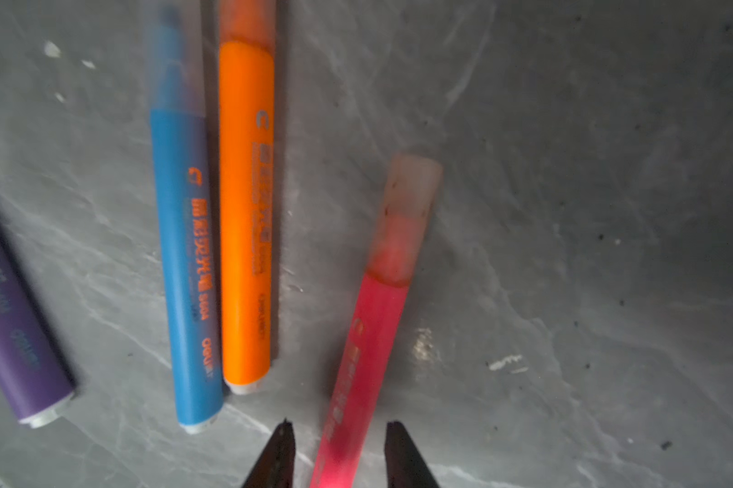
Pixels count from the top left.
1. In top-left-origin pixel coordinates, is the y of the orange pen at (246, 213) minus the y of the red pen at (358, 378) positive or negative?
negative
2. Is the orange pen at (246, 213)'s pixel column index in the image higher than the red pen at (358, 378)'s?
no
3. Ranking the objects by how close they appear to the image's bottom edge, closest first, does the red pen at (358, 378) rank above the orange pen at (246, 213)?
yes
4. If the orange pen at (246, 213) rolls and bumps the red pen at (358, 378), does the red pen at (358, 378) get pushed right or left as the camera sees it?
right
